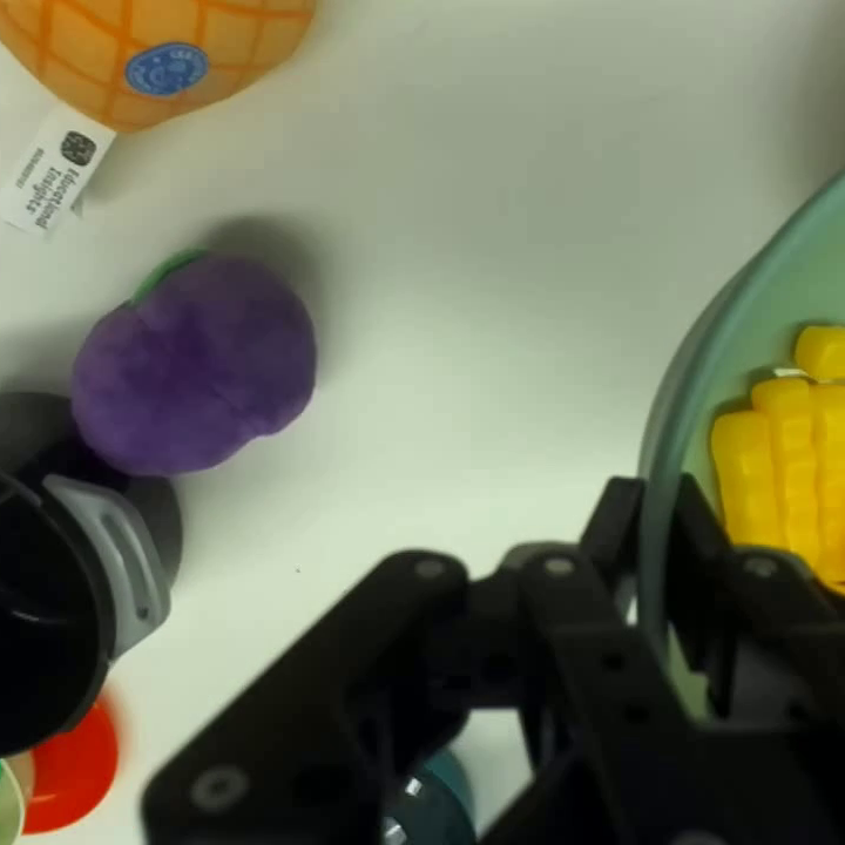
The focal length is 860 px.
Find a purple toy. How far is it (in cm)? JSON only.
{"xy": [196, 359], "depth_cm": 27.6}
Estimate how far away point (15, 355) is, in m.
0.331
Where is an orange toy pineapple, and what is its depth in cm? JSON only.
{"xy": [139, 60], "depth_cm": 23.6}
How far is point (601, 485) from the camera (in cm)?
35.6
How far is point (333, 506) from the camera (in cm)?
35.6
